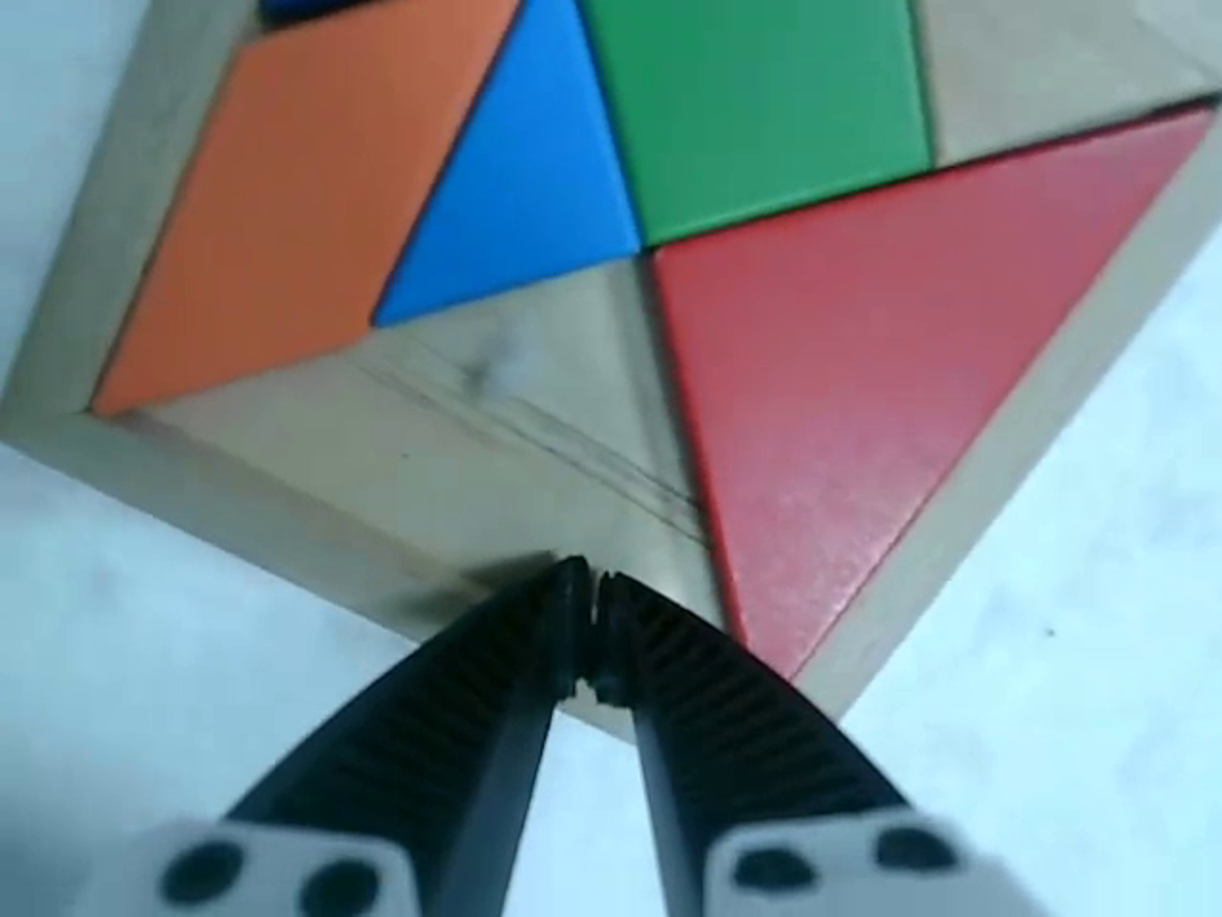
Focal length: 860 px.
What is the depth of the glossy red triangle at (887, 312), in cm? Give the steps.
Real size ≈ 4.7 cm
Edge pixels: (764, 220), (1003, 399)
Size in pixels = √((1003 − 764)² + (399 − 220)²) = 299 px
Distance from the camera = focal length × real size / size in pixels = 860 × 4.7 / 299 = 13.5 cm
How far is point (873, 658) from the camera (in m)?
0.149
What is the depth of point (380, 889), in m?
0.070
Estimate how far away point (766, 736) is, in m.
0.095
